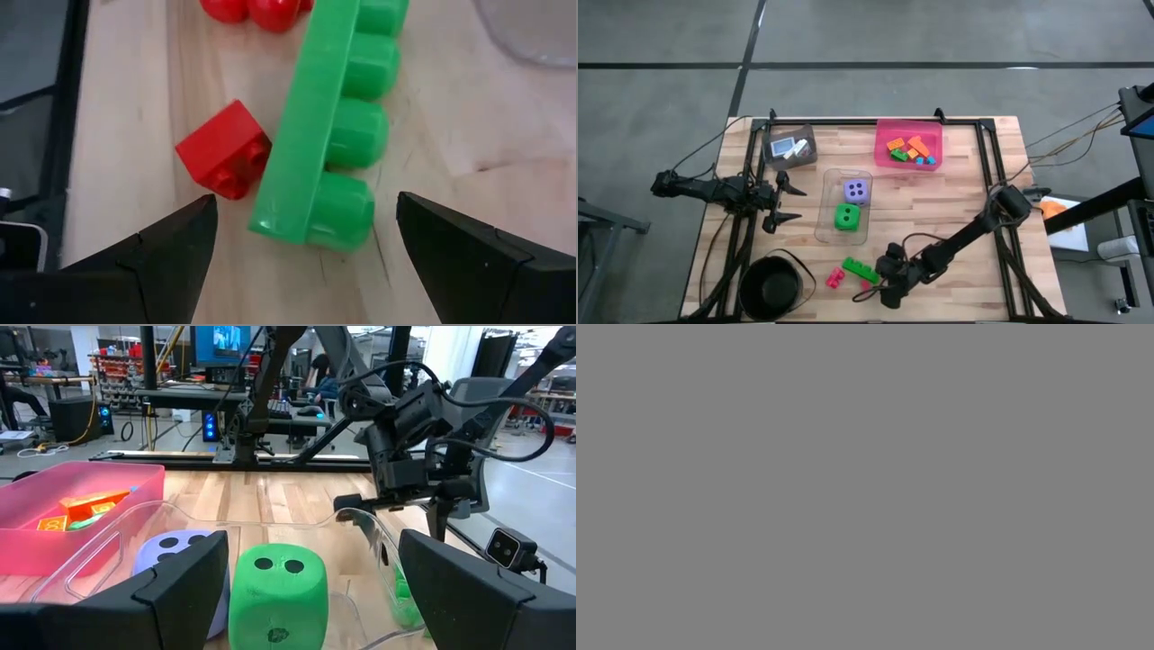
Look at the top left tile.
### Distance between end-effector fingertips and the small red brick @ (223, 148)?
approx. 41 millimetres

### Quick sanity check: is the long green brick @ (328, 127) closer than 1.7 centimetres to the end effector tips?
nope

